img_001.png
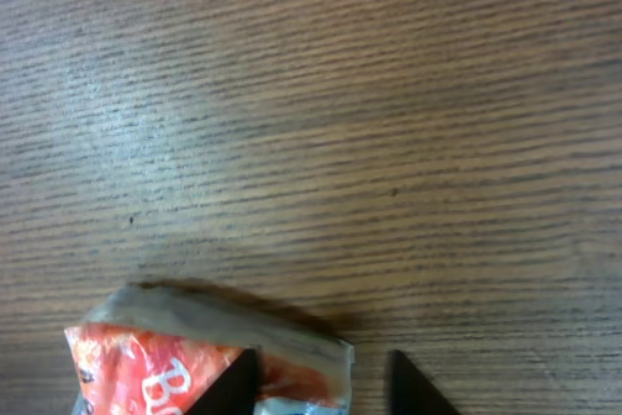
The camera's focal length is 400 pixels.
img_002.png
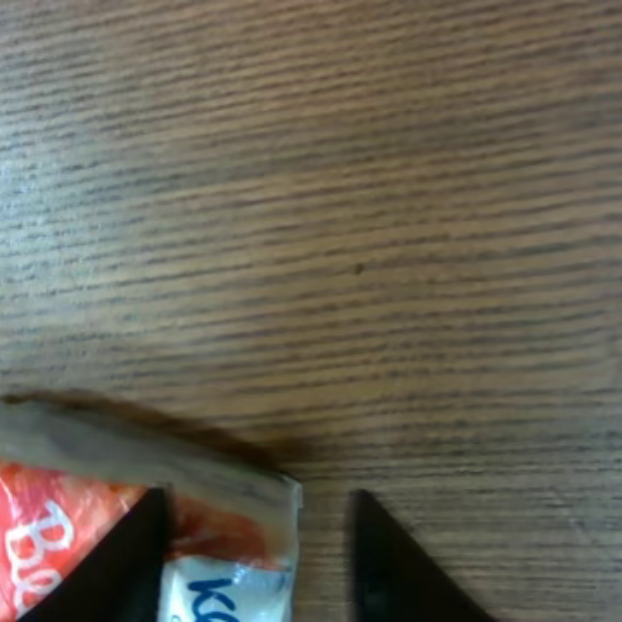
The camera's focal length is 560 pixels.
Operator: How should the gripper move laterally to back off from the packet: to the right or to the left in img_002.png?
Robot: right
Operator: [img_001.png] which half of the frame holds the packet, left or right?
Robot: left
